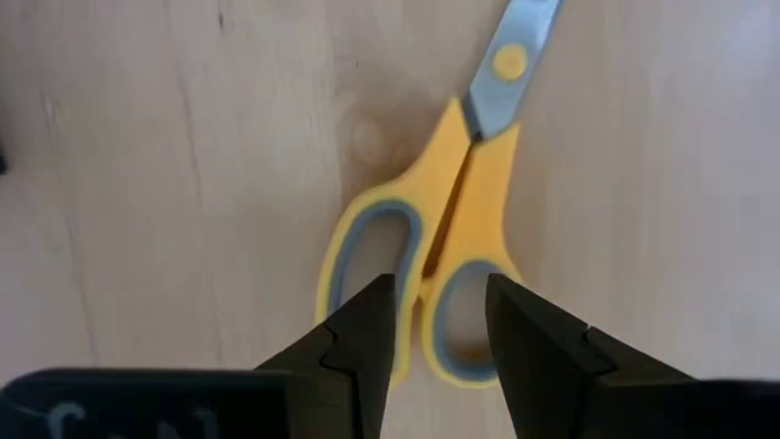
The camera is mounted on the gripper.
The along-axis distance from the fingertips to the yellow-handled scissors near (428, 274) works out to 1.6 cm.
